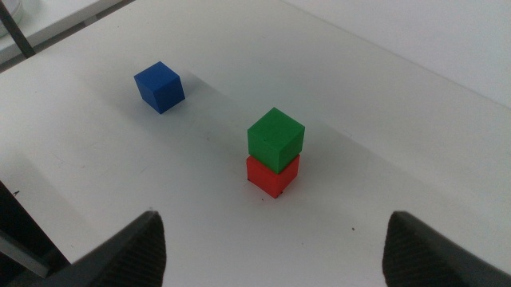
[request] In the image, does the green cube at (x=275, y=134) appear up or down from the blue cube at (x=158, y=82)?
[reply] Down.
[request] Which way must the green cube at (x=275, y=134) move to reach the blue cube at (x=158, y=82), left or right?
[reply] Left.
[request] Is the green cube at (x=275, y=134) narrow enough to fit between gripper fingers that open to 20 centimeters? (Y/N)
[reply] Y.
